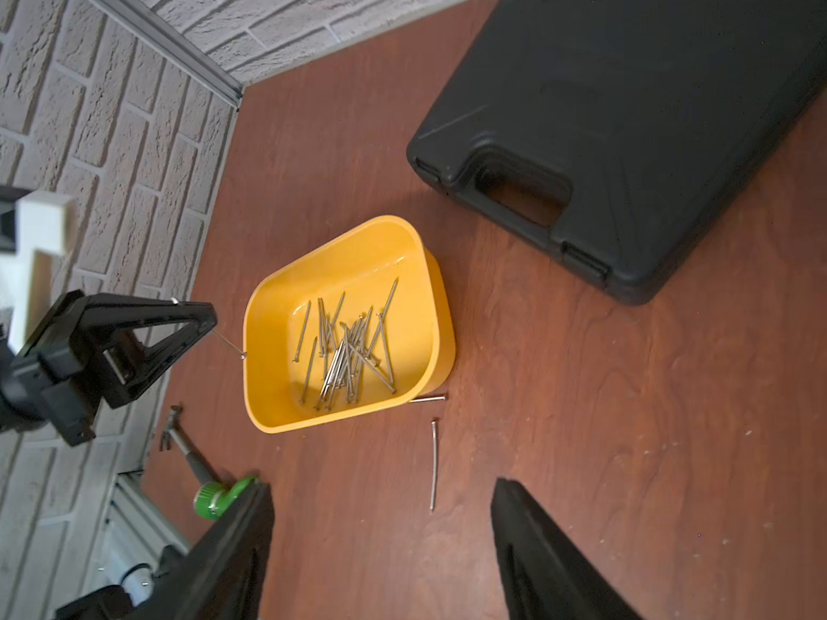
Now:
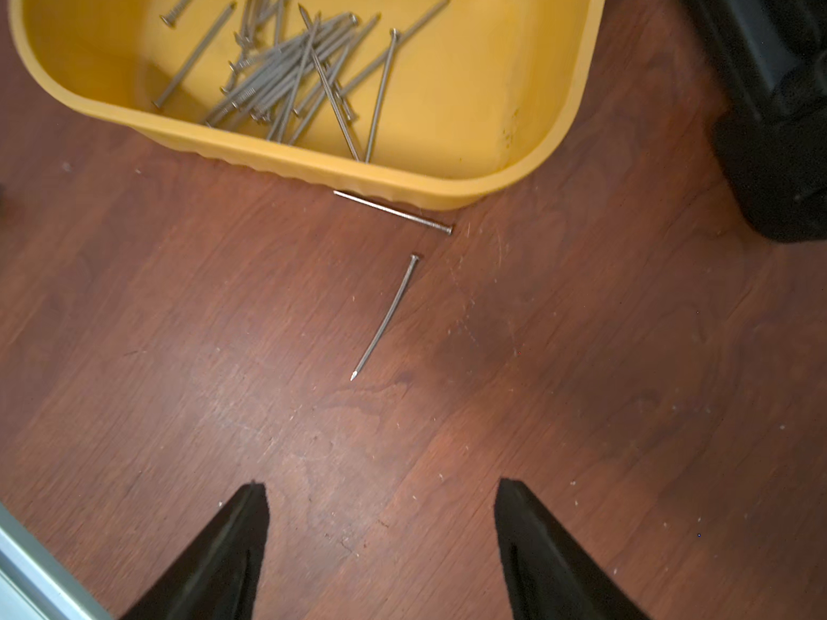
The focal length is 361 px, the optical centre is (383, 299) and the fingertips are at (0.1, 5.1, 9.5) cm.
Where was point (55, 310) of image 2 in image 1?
[291, 526]
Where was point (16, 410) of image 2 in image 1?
[289, 592]
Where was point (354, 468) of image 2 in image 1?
[455, 576]
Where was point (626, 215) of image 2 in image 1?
[541, 335]
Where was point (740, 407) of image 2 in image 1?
[702, 429]
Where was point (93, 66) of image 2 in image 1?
[275, 402]
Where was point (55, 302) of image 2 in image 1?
[290, 521]
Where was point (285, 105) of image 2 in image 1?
[348, 373]
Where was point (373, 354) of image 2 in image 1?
[437, 492]
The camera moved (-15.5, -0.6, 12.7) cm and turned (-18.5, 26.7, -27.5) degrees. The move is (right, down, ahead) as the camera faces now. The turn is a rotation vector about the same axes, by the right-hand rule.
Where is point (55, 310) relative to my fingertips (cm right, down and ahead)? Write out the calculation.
Same point in image 1: (291, 526)
Lens distortion: small, but non-square pixels can throw off triangulation
Depth: about 21.8 cm
Right of the camera = (x - centre x) * depth / focal length = (55 - 383) * 21.8 / 361 = -19.8 cm
Down from the camera = (y - centre y) * depth / focal length = (310 - 299) * 21.8 / 361 = 0.7 cm
From the fingertips = (right, down, depth) - fingertips = (-19.8, 0.7, 21.8) - (0.1, 5.1, 9.5) = (-19.9, -4.4, 12.3) cm
Between the fingers? no
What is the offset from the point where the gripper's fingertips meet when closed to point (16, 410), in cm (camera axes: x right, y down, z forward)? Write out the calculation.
Same point in image 1: (289, 592)
Lens distortion: small, but non-square pixels can throw off triangulation
Depth: about 21.6 cm
Right of the camera: about -22.0 cm
Down from the camera: about 6.2 cm
From the fingertips = (right, down, depth) - fingertips = (-22.0, 6.2, 21.6) - (0.1, 5.1, 9.5) = (-22.1, 1.1, 12.1) cm
Between the fingers? no
